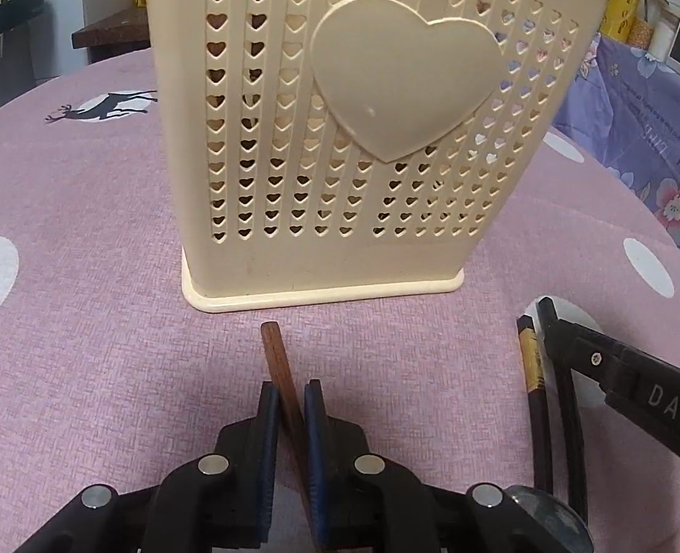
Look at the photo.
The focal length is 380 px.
Say which is nearer to the lens: the point at (x=589, y=183) or the point at (x=209, y=511). The point at (x=209, y=511).
Let me know the depth of the point at (x=429, y=190). 129 mm.
From the camera, how far is the point at (x=509, y=501)? 66 mm.
